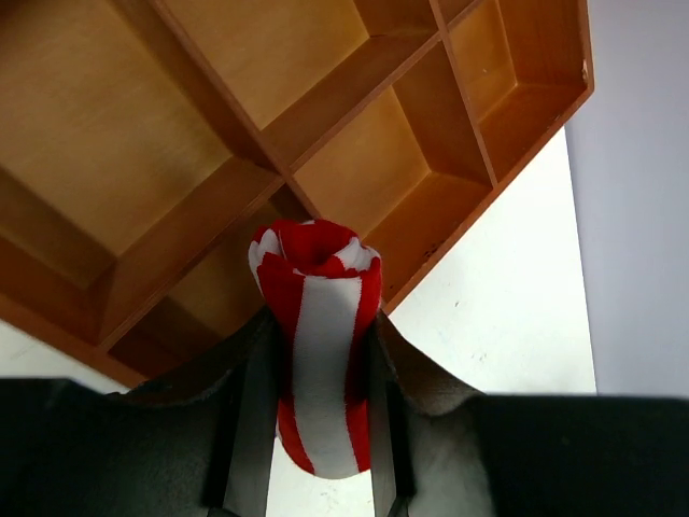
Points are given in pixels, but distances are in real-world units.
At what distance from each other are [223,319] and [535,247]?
261mm

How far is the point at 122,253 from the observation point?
6.62 inches

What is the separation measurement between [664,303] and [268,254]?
0.382 m

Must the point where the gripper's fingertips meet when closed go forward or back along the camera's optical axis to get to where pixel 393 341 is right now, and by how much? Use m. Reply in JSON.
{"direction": "back", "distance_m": 0.041}

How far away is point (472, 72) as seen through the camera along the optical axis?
0.236m

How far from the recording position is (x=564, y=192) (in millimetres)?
340

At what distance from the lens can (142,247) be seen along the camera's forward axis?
16.4cm

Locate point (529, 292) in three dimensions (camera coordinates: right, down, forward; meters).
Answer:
(0.163, 0.027, 0.367)

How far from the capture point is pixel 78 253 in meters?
0.159

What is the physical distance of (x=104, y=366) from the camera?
13.4 cm

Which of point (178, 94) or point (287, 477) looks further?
point (178, 94)

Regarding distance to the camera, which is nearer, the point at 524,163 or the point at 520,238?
the point at 524,163

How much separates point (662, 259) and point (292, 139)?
1.051ft

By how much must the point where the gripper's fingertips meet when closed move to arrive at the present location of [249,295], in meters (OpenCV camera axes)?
(-0.040, -0.001, 0.058)

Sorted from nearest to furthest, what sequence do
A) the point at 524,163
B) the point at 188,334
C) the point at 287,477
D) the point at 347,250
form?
1. the point at 287,477
2. the point at 347,250
3. the point at 188,334
4. the point at 524,163

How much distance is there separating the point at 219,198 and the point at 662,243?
33.0 centimetres

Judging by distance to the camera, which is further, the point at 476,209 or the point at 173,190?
the point at 476,209

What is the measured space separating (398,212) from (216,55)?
124mm

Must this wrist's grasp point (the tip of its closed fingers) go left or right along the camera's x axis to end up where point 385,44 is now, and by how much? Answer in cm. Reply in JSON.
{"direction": "right", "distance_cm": 2.4}

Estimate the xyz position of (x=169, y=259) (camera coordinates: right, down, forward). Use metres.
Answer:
(-0.061, -0.001, 0.149)

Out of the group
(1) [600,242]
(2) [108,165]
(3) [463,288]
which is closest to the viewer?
(2) [108,165]

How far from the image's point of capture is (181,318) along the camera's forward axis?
0.192 meters

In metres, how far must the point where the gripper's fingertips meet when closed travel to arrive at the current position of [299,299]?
0.034

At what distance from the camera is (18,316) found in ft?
0.380

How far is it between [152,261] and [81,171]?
4.1cm

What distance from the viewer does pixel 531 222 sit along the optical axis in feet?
1.079

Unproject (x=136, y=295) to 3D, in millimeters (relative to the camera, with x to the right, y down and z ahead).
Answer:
(-71, 12, 143)
